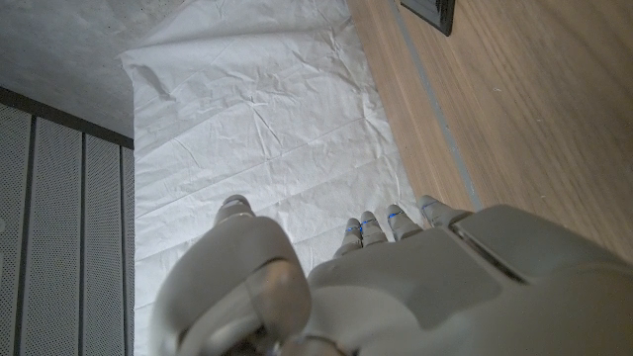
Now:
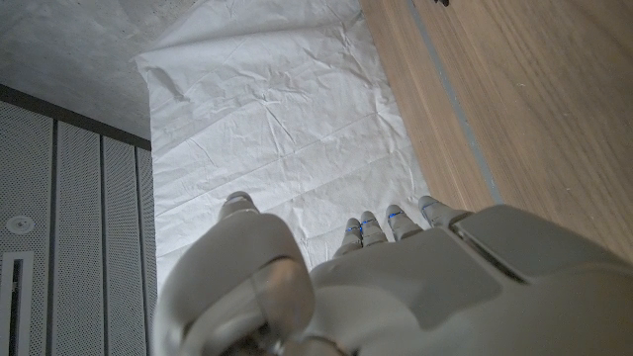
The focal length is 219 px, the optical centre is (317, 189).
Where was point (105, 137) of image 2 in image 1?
[87, 135]
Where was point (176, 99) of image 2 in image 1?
[162, 98]
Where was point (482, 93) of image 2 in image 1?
[461, 98]
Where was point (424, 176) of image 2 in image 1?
[410, 182]
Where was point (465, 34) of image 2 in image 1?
[444, 38]
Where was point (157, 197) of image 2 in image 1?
[138, 198]
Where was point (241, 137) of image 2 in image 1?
[227, 139]
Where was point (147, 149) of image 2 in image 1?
[131, 149]
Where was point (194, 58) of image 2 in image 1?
[181, 57]
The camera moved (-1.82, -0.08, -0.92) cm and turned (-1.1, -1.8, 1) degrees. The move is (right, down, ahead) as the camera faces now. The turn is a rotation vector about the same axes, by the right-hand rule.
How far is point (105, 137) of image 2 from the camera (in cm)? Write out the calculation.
In image 1: (87, 135)
Lens distortion: small
With the camera's turn undone = (87, 135) rotated by (1.1, 1.8, -1) degrees = (99, 136)
Parallax in x = 99 − 105 = -6 px, too small to triangulate
Depth ≈ 131.8 cm
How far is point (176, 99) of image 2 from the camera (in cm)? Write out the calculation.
In image 1: (162, 98)
Lens distortion: small, but non-square pixels can throw off triangulation
Depth ≈ 80.7 cm
